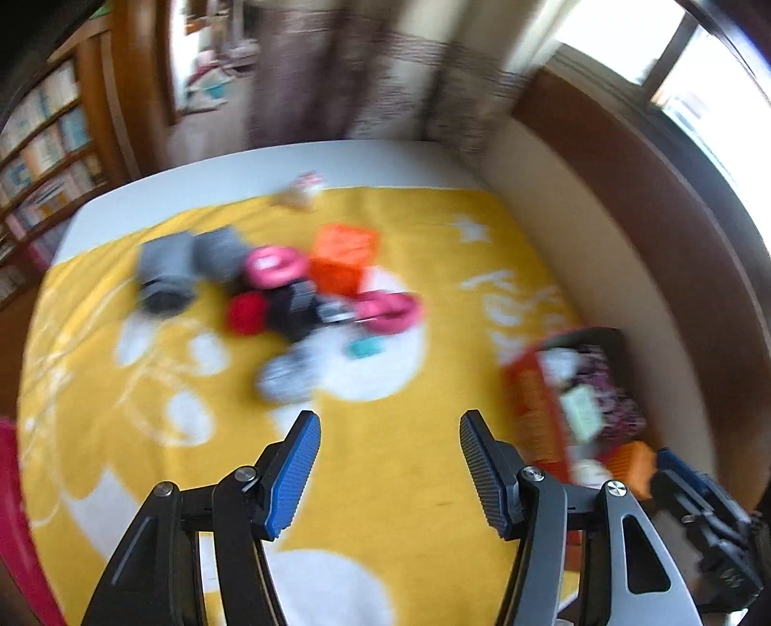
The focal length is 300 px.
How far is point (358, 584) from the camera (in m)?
0.17
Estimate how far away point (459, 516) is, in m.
0.22
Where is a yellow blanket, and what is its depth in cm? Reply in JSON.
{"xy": [408, 481], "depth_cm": 22.5}
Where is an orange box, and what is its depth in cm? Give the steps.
Position in the image: (345, 258)
Endpoints: (310, 251), (370, 267)
Size in pixels = sqrt((370 - 310)**2 + (267 - 251)**2) = 62 px
Physical size ~ 5.7 cm
Depth = focal length * physical size / size in pixels = 300 * 5.7 / 62 = 27.6 cm
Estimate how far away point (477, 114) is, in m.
0.35
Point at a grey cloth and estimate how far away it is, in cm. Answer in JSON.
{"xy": [290, 372], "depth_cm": 21.5}
